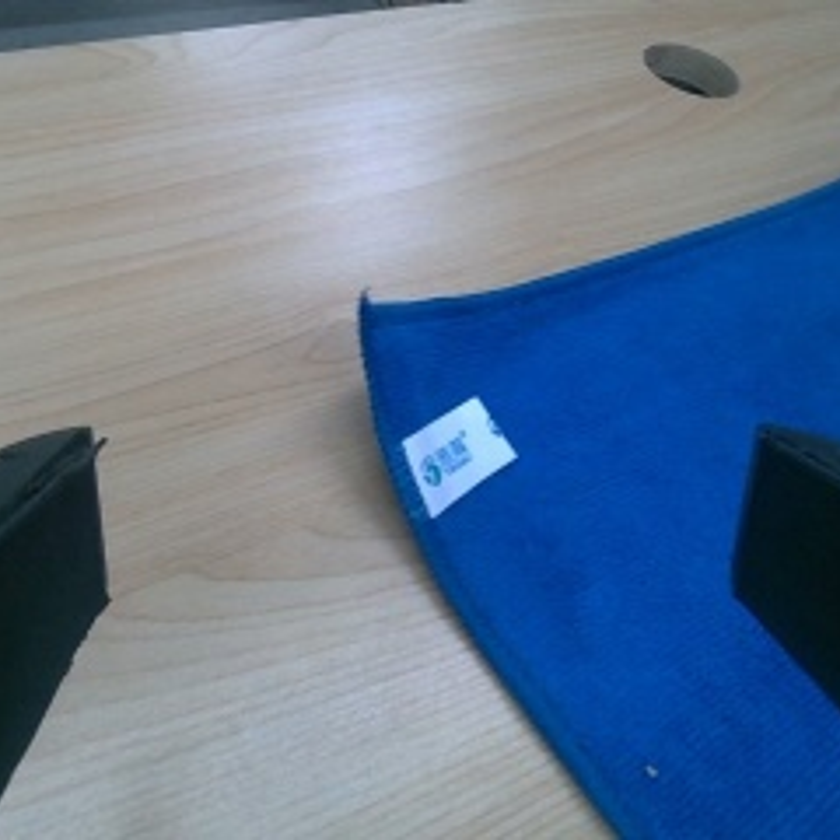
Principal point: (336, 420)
Report the vector from the camera to the small white label as three numbers in cm, with axes x forward, y left, z up.
(20.3, -3.2, -0.8)
